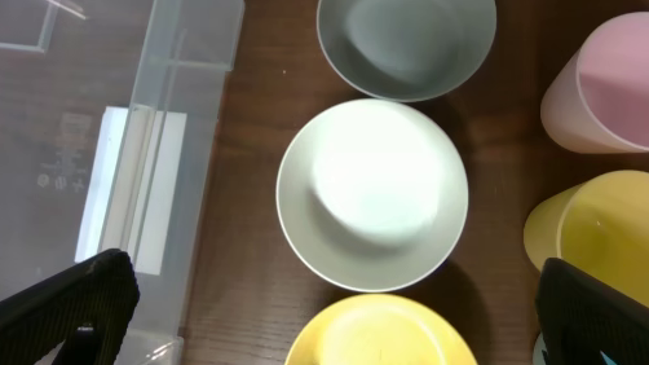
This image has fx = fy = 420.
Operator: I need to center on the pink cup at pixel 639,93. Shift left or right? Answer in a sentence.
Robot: The side of the gripper that the pink cup at pixel 639,93 is on is the right.
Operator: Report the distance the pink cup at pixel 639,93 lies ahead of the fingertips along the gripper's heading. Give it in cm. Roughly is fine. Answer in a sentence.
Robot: To be level with the pink cup at pixel 639,93, the gripper must still advance 19 cm.
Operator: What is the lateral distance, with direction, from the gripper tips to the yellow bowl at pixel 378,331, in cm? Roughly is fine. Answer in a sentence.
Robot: To line the gripper up with the yellow bowl at pixel 378,331, it needs to move 3 cm to the right.
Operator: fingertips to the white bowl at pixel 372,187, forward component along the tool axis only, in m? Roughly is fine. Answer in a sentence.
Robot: The approach depth from the fingertips to the white bowl at pixel 372,187 is about 0.19 m.
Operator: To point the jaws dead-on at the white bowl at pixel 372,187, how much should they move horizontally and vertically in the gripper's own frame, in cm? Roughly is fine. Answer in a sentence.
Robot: The alignment correction needed for the white bowl at pixel 372,187 in the gripper frame is 3 cm to the right and 9 cm down.
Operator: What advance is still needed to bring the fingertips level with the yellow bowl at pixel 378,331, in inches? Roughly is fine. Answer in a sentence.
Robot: The forward offset of the yellow bowl at pixel 378,331 from the gripper's fingertips along the gripper's pointing direction is 5 in.
